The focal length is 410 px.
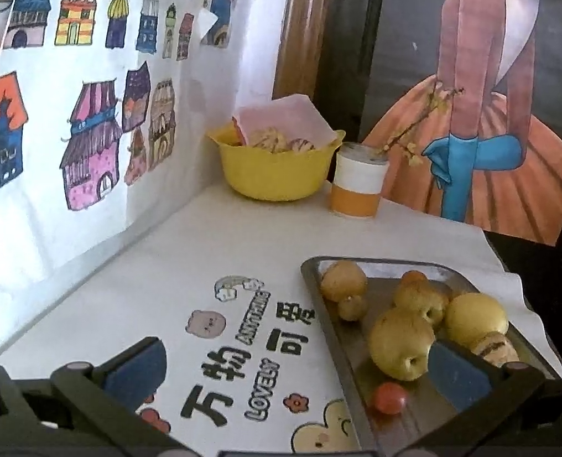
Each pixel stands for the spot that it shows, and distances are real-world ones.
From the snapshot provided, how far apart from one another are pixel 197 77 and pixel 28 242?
0.362 m

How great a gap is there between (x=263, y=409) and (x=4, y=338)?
0.207 meters

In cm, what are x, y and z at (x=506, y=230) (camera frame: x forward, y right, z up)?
(94.1, 57.9, -0.3)

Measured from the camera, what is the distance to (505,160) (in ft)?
2.891

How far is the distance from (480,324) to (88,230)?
359mm

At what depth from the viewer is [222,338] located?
325 millimetres

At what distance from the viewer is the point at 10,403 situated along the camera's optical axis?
66mm

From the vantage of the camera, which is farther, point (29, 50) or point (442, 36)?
point (442, 36)

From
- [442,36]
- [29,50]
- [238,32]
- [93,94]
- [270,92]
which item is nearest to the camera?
[29,50]

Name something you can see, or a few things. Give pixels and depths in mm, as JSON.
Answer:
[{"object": "printed tablecloth", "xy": [206, 256], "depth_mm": 455}]

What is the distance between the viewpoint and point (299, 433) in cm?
24.3

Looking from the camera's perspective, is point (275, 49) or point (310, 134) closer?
point (310, 134)

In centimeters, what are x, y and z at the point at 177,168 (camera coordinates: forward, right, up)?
(54.4, -14.1, 8.2)

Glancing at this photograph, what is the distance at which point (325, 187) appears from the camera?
0.760m

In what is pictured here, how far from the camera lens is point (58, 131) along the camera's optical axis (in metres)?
0.281

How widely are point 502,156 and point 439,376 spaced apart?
0.924 m

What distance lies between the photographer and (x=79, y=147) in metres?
0.311

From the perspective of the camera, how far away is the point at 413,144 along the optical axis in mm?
918
